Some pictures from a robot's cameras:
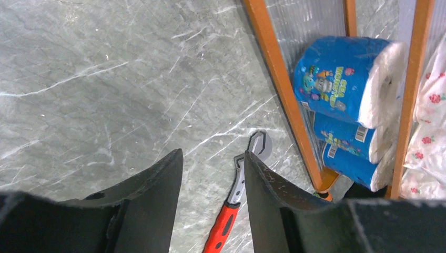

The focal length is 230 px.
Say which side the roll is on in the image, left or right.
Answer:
right
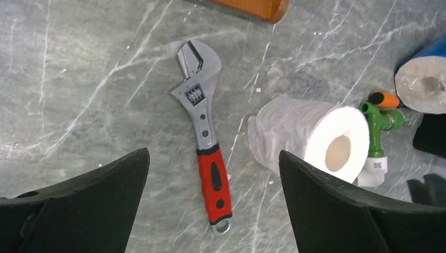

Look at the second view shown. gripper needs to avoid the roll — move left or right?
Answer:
left
